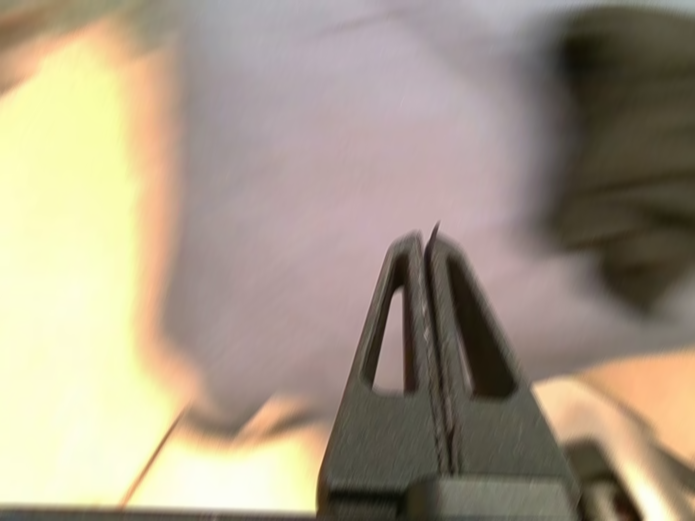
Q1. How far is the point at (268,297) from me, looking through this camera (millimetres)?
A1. ~363 mm

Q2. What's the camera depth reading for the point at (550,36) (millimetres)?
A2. ~411 mm

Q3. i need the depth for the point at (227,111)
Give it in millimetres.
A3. ~394 mm

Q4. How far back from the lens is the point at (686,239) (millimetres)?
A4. ~364 mm

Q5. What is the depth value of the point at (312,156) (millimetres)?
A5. ~379 mm

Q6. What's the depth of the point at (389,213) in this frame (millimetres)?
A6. ~370 mm

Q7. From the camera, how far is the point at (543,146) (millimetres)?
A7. ~385 mm

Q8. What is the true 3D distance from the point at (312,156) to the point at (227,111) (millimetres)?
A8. ~82 mm

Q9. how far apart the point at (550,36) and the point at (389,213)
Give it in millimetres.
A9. ~226 mm

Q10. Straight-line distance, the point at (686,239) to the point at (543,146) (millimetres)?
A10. ~140 mm

